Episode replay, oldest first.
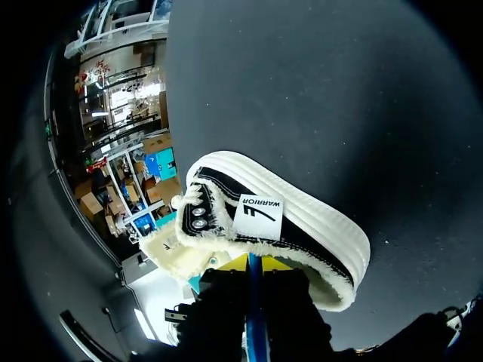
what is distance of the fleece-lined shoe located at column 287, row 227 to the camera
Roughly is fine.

100 mm

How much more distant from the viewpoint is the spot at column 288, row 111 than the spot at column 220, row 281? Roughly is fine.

44 mm

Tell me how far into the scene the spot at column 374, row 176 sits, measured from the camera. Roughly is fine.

82 mm

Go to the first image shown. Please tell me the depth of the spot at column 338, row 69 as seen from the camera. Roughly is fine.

67 mm

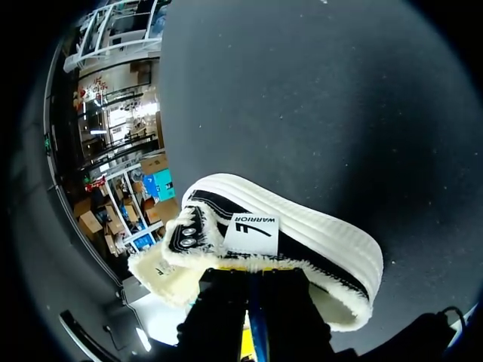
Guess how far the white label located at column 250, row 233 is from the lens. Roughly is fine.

94 mm

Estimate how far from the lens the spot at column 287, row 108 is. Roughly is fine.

101 mm

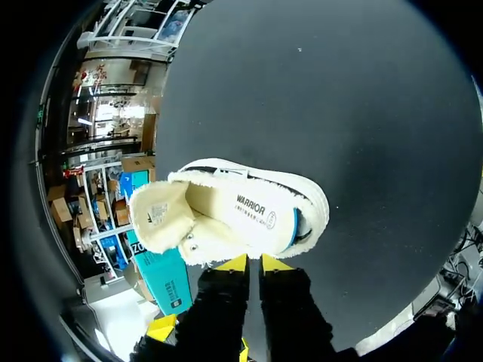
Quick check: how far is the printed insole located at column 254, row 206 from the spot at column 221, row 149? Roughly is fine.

114 mm

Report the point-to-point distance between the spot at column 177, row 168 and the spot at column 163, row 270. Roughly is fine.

292 mm

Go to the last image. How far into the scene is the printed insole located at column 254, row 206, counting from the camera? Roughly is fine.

173 mm

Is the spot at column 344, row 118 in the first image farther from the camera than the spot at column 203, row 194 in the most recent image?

no

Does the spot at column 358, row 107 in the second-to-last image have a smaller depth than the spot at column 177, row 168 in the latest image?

yes

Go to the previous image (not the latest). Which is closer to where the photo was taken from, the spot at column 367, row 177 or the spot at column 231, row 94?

the spot at column 367, row 177

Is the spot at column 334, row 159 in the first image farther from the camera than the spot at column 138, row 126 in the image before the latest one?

no

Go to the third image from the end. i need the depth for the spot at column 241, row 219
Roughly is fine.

105 mm

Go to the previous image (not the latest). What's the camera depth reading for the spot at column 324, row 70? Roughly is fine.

69 mm

